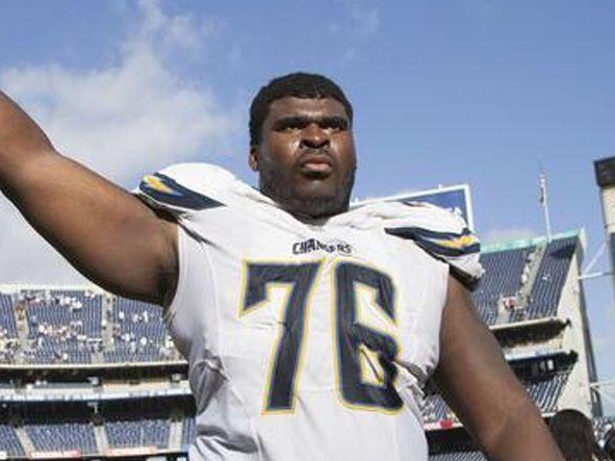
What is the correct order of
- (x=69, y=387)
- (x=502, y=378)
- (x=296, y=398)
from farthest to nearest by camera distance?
(x=69, y=387), (x=502, y=378), (x=296, y=398)

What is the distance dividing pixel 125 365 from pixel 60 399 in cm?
327

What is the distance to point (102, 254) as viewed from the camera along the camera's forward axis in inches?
93.7

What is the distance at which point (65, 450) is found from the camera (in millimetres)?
49443

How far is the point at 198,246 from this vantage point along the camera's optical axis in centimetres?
245

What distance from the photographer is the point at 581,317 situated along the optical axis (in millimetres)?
48639

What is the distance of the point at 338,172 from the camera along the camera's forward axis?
266cm

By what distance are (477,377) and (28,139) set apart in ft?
4.05

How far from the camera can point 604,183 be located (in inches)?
1559

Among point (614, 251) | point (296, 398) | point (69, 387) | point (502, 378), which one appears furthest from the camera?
point (69, 387)

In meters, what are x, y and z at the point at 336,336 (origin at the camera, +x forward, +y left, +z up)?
(2.38, -0.06, -0.23)

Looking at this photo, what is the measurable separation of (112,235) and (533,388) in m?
47.4

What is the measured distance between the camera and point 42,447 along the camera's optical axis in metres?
49.4

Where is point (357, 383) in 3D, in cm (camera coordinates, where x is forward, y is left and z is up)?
(237, -11, -33)

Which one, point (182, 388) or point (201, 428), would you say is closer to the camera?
point (201, 428)

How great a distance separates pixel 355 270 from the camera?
248 centimetres

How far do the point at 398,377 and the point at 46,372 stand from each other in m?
51.2

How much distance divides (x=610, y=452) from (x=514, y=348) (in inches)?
1648

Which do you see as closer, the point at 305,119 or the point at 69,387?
the point at 305,119

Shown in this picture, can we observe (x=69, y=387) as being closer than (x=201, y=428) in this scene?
No

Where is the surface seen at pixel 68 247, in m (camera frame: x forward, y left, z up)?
(2.35, 0.52, -0.04)

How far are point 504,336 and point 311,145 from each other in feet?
157

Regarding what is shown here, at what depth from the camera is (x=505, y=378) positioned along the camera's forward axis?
2.76 metres
